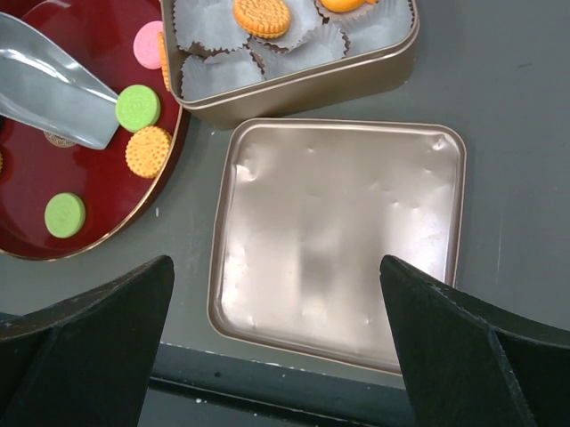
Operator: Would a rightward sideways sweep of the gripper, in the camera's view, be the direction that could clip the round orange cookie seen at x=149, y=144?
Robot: no
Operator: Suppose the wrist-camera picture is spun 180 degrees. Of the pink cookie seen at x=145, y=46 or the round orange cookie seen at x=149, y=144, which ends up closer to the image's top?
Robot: the round orange cookie
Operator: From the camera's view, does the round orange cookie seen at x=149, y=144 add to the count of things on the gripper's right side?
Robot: no
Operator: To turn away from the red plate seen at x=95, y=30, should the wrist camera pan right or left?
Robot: right
